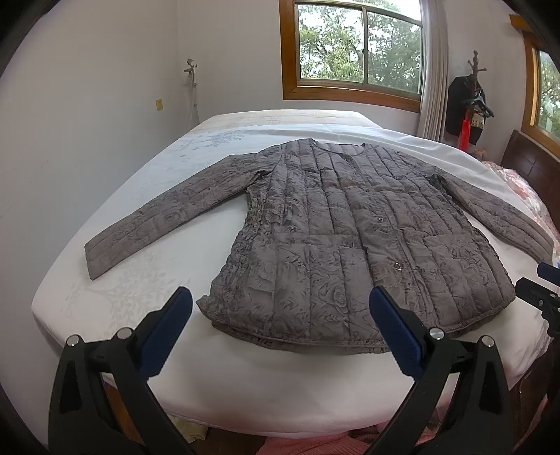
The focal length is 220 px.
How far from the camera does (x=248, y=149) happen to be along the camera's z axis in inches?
24.52

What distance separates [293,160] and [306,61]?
1.937 m

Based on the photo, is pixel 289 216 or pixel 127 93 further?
pixel 127 93

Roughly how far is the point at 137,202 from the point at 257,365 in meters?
0.452

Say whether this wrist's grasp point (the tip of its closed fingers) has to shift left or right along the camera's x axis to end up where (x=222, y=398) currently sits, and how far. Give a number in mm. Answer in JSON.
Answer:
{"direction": "left", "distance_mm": 52}

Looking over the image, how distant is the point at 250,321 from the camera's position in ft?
0.638

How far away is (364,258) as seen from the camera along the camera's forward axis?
0.247 m

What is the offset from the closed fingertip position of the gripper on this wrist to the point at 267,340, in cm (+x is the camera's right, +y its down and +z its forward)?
(-1.2, 6.8, 5.7)

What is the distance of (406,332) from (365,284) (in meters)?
0.156

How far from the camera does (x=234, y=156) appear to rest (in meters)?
0.532

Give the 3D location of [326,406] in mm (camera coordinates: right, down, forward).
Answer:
(38, 148, 136)

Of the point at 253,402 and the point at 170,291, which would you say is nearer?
the point at 253,402

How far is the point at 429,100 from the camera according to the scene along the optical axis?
4.794 feet

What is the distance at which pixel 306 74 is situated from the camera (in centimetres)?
172.9

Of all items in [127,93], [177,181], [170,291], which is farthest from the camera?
[127,93]

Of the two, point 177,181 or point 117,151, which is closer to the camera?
point 177,181

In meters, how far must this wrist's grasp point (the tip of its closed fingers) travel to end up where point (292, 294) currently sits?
0.087

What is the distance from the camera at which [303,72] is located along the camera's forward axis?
5.652ft

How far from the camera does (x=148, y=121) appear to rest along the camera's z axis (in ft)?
3.981

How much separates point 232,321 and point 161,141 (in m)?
1.706

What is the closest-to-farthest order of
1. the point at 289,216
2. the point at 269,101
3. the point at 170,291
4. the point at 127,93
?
the point at 170,291, the point at 289,216, the point at 127,93, the point at 269,101

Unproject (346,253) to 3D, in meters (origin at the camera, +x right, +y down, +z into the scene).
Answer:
(0.081, 0.026, 0.255)

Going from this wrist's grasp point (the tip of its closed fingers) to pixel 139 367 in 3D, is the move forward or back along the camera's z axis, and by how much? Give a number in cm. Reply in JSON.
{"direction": "back", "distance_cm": 7.8}

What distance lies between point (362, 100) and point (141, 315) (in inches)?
90.87

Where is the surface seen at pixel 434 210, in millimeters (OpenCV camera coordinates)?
(274, -39, 311)

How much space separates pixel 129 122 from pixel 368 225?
1.543 metres

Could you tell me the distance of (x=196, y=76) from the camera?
62.72 inches
